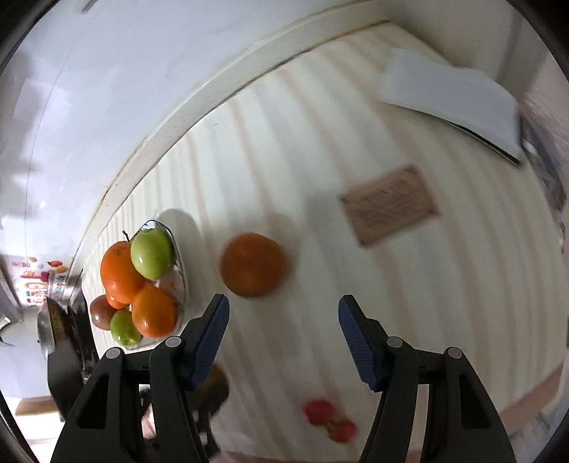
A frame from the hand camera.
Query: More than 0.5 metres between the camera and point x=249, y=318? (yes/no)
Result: No.
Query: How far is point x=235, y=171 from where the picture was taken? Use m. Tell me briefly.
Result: In camera coordinates, point x=235, y=171 has a depth of 0.231 metres.
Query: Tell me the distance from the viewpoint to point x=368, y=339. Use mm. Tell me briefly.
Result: Looking through the camera, point x=368, y=339 is about 78 millimetres away.
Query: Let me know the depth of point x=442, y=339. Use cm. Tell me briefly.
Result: Point x=442, y=339 sits 13.1 centimetres from the camera.
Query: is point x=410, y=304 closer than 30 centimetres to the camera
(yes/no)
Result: Yes.
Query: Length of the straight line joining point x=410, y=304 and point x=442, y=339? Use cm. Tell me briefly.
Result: Between point x=410, y=304 and point x=442, y=339, the distance is 4.6 centimetres.
